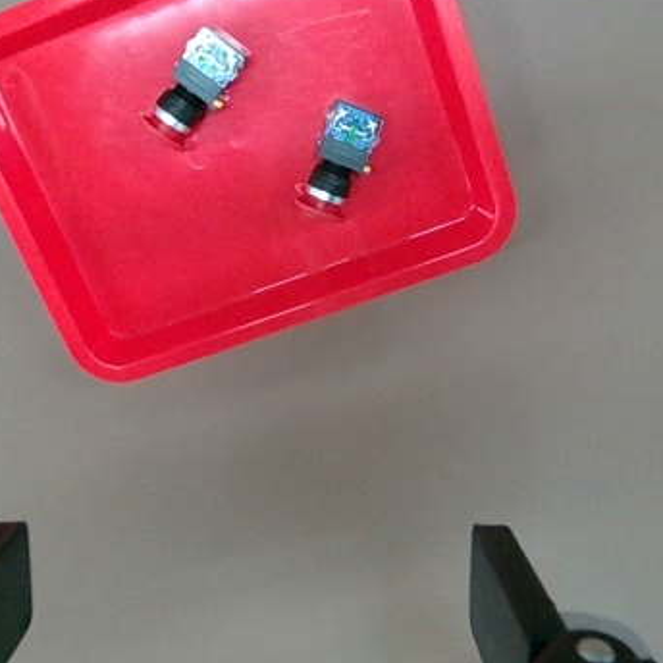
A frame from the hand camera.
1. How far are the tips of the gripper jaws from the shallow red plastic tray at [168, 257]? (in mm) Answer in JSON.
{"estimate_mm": 395}
